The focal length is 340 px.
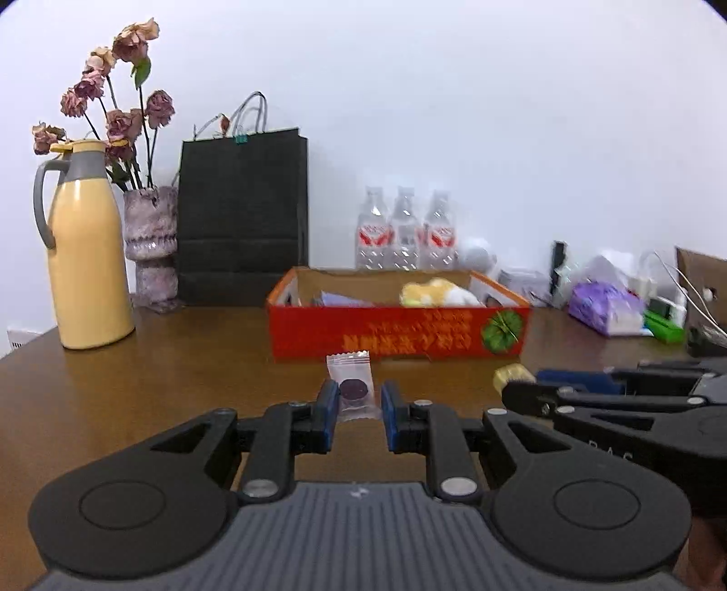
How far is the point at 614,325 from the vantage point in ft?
1.546

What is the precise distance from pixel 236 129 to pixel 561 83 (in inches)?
30.58

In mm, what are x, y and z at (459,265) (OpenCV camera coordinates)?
(202, -84, 680)

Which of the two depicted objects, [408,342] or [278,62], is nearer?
[408,342]

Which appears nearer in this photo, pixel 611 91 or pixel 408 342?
pixel 408 342

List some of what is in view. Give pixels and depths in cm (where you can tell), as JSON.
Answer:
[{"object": "purple tissue pack", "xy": [605, 307], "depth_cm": 48.4}, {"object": "yellow thermos jug", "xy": [88, 255], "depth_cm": 36.9}, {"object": "red cardboard box", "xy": [395, 330], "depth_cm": 39.6}, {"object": "clear candy packet", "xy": [353, 377]}, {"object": "black paper bag", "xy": [243, 227], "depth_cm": 58.9}]

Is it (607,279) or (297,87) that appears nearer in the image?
(607,279)

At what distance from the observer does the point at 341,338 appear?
396 mm

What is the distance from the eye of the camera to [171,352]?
16.12 inches

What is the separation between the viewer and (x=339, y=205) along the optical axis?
693 mm

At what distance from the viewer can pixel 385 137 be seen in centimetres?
65.0

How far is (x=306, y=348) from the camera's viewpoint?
0.399 metres

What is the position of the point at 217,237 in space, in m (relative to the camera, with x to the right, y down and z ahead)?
(-0.273, -0.128, 0.594)

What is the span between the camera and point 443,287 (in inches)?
21.97

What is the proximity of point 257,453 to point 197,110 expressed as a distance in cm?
80.9

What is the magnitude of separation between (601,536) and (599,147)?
92.6 centimetres

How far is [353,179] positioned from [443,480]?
0.685 meters

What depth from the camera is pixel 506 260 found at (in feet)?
2.387
